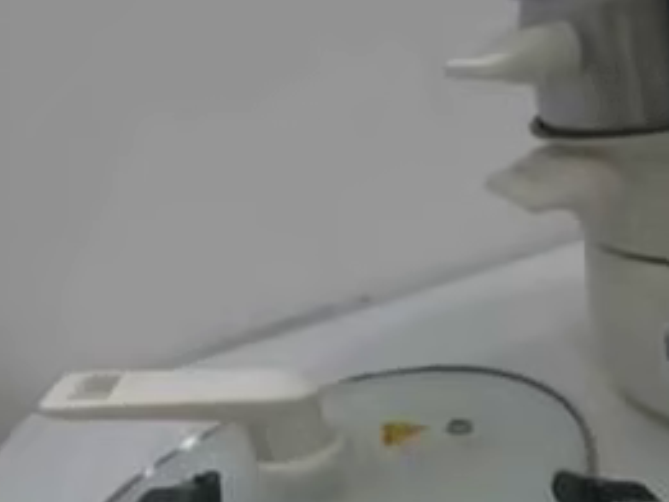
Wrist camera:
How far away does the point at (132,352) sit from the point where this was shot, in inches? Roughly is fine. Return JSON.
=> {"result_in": 31}
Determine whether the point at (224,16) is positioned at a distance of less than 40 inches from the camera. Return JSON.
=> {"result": true}
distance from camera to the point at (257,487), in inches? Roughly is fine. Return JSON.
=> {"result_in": 19}
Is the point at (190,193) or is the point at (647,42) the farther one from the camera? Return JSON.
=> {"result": "point at (190,193)"}
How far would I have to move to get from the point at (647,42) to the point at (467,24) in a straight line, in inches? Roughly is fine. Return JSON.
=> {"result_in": 16}
